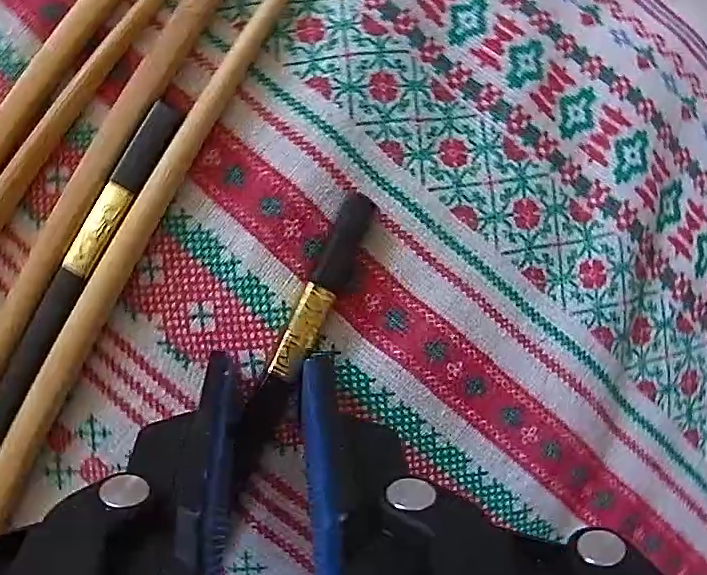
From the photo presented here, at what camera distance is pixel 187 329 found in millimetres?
104

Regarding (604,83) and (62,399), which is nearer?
(62,399)

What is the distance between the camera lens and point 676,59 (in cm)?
12.4

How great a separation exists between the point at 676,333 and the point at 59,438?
0.12m

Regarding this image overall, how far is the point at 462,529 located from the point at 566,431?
0.158ft

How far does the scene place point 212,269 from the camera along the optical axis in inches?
4.13

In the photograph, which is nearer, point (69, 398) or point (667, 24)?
point (69, 398)

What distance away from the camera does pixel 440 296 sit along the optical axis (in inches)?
4.38

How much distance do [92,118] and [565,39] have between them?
0.10 meters

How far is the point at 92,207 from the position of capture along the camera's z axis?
10.0 cm

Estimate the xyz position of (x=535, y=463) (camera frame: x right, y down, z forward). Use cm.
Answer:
(3.5, 3.4, 11.2)

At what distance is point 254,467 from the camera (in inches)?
4.10

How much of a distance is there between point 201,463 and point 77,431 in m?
0.03

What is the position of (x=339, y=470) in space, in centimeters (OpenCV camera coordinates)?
(-0.2, 2.6, 8.4)

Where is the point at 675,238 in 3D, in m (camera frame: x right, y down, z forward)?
(0.070, -0.009, 0.121)

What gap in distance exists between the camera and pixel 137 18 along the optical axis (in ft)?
0.34

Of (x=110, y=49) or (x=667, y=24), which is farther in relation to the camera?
(x=667, y=24)

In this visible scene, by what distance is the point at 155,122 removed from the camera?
0.336 feet

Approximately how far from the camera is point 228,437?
0.301 ft

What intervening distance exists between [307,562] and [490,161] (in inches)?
3.21

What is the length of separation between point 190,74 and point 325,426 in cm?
6.7
